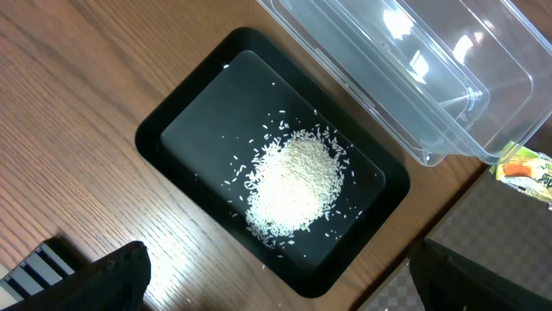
farther target (the spot at pixel [259, 22], the spot at pixel [448, 270]): the spot at pixel [259, 22]
farther target (the spot at pixel [461, 179], the spot at pixel [494, 28]): the spot at pixel [461, 179]
depth at the spot at pixel [25, 104]: 32.5 centimeters
the spot at pixel [494, 28] distance from the spot at pixel [259, 22]: 26.9 centimeters
3D dist the spot at pixel [259, 297] to the spot at pixel [25, 104]: 35.9 centimeters
the spot at pixel [259, 297] distance from viewpoint: 33.9 centimeters
dist the spot at pixel [367, 139] to the spot at pixel [461, 179]: 14.4 centimeters
